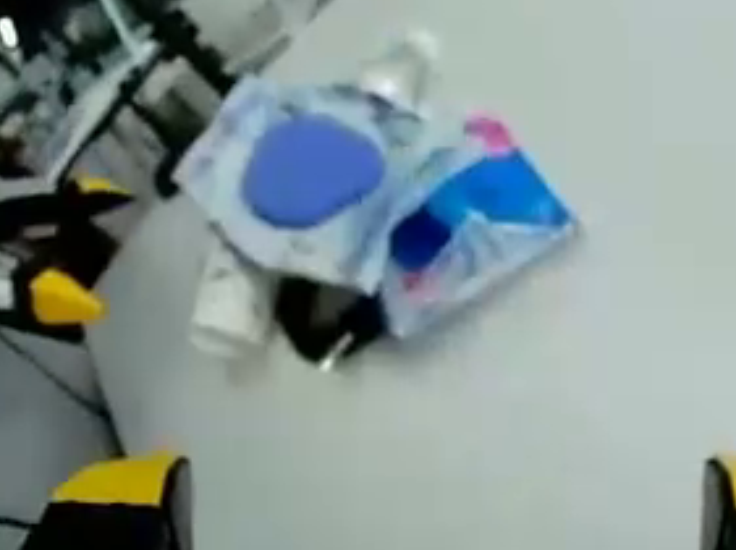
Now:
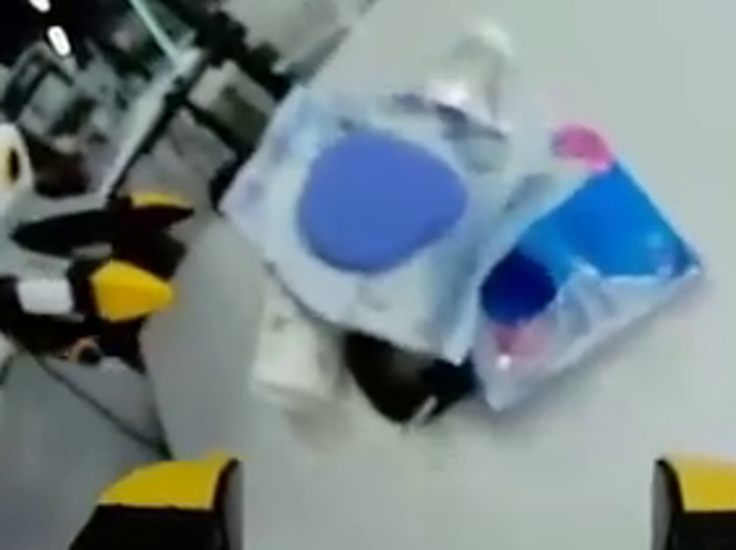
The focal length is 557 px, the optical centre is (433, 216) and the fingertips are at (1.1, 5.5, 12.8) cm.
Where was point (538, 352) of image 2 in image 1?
[436, 289]
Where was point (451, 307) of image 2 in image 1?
[365, 245]
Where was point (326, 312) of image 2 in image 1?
[261, 260]
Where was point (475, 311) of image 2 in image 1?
[384, 251]
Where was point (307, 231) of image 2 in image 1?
[249, 195]
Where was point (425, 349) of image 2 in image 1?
[342, 282]
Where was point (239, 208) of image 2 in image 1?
[190, 177]
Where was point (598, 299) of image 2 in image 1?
[488, 245]
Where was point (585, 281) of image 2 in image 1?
[475, 227]
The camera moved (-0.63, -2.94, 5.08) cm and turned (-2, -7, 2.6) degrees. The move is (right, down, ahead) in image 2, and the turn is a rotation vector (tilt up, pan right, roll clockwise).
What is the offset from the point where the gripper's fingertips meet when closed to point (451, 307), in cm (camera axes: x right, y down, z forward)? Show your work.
Same point in image 1: (365, 245)
Lens distortion: small
With the camera's turn undone = (365, 245) rotated by (2, 7, -2.6) degrees = (434, 227)
Disparity in y = 227 - 307 = -80 px
Pixels from centre = 227 - 216 = 11 px
Depth = (focal length * move down - pixels from centre * move ahead) / disparity = (557 * (-2.94) - 11 * 5.08) / (-80) = (-1637.58 - 55.88) / (-80) = -1693.46 / (-80) = 21.2 cm
Right of the camera = (x - centre x) * depth / focal length = (451 - 433) * 21.2 / 557 = 0.7 cm
Down from the camera = (y - centre y) * depth / focal length = (307 - 216) * 21.2 / 557 = 3.5 cm
Offset = (right, down, depth) - fingertips = (0.7, 3.5, 21.2) - (1.1, 5.5, 12.8) = (-0.4, -2.0, 8.4) cm
Between the fingers? no
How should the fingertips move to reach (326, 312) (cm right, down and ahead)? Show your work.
Same point in image 1: (261, 260)
Lens distortion: small
With the camera's turn undone = (261, 260) rotated by (2, 7, -2.6) degrees = (335, 245)
Disparity in y = 245 - 312 = -67 px
Pixels from centre = 245 - 216 = 29 px
Depth = (focal length * move down - pixels from centre * move ahead) / disparity = (557 * (-2.94) - 29 * 5.08) / (-67) = (-1637.58 - 147.32) / (-67) = -1784.9 / (-67) = 26.6 cm
Right of the camera: about -5.3 cm
Down from the camera: about 4.7 cm
Offset = (right, down, depth) - fingertips = (-5.3, 4.7, 26.6) - (1.1, 5.5, 12.8) = (-6.4, -0.8, 13.8) cm
Between the fingers? no
